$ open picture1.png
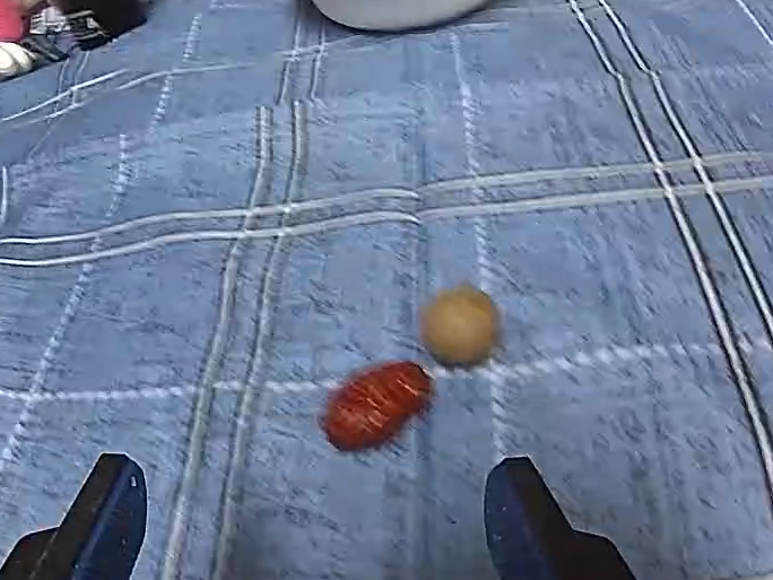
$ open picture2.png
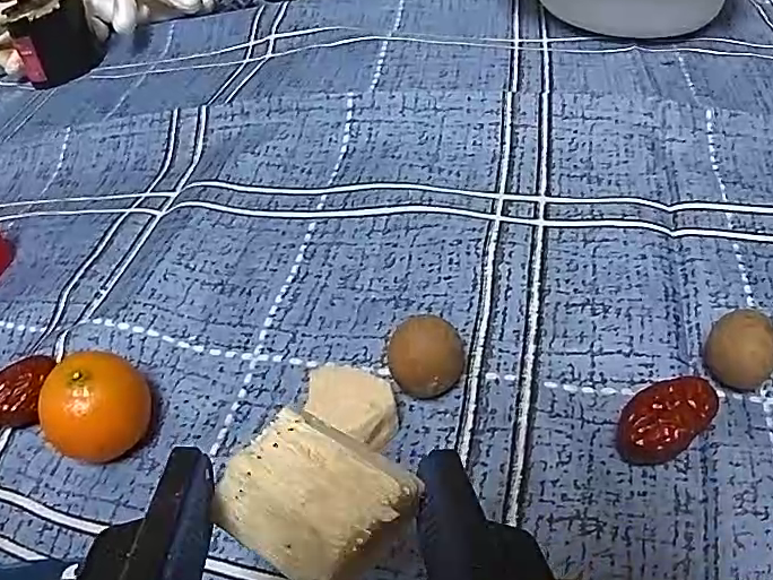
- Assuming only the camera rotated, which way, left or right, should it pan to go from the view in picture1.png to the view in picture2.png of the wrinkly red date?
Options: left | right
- left
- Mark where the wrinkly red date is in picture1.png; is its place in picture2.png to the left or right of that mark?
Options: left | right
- right
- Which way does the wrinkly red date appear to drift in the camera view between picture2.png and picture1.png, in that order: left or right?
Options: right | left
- left
